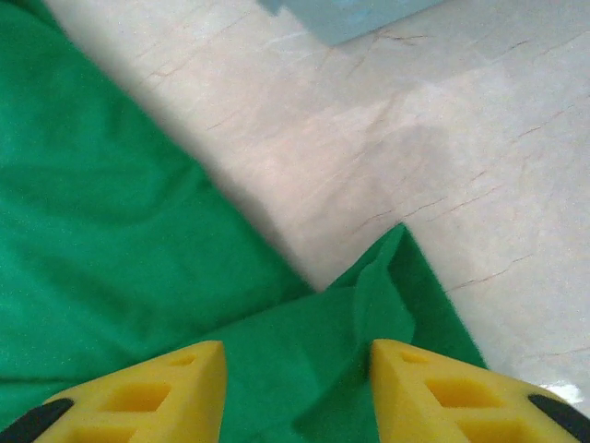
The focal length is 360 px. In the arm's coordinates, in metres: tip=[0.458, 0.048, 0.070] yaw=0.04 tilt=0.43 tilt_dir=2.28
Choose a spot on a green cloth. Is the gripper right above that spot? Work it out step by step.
Green cloth: pixel (130, 263)
Going straight down, the gripper lands at: (327, 303)
Error right in the image ~ -0.089 m
Error up in the image ~ 0.010 m
Image right, in the arm's axes = (cos(yaw), sin(yaw)) = (cos(0.04), sin(0.04)) = (0.999, 0.040)
Image up, in the arm's axes = (-sin(yaw), cos(yaw)) = (-0.040, 0.999)
Move = error right * image right + error up * image up = -0.089 * (0.999, 0.040) + 0.010 * (-0.040, 0.999) = (-0.089, 0.006) m
Goal = tip + move = (0.458, 0.048) + (-0.089, 0.006) = (0.369, 0.054) m
Length of the move = sqrt((-0.089)**2 + 0.006**2) = 0.089 m
Lined up (within 0.02 m)? 0.089 >= 0.02, so no
